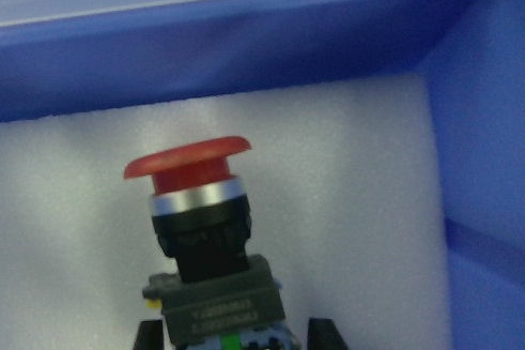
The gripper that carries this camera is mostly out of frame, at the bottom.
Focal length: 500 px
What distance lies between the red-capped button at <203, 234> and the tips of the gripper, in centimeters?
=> Estimated at 4.4 centimeters.
